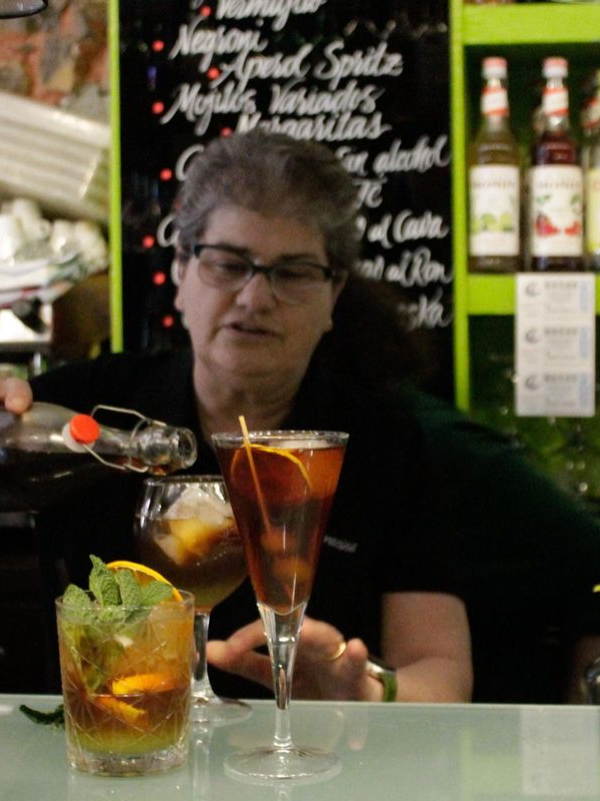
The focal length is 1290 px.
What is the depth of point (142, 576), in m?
0.933
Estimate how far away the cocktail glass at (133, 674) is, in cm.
84.8
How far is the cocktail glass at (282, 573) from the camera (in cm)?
89.1
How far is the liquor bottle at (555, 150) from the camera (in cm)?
222.5
